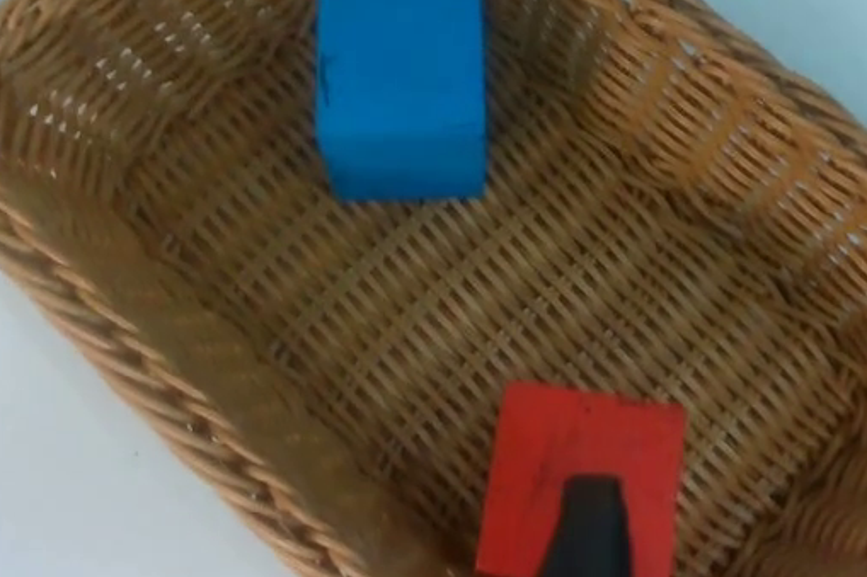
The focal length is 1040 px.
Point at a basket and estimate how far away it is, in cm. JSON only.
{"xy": [692, 235], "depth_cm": 34.6}
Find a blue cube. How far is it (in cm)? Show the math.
Position in the image: (401, 62)
Opposite edges: (317, 91), (484, 91)
Span in the image = 484 - 317 = 167 px
Actual span ≈ 4.8 cm
Distance from the camera = focal length · actual span / span in the image = 1040 · 4.8 / 167 = 29.9 cm
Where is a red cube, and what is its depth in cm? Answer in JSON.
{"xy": [559, 434], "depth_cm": 27.1}
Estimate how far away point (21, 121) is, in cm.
30.8
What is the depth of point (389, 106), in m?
0.299
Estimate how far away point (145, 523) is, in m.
0.319
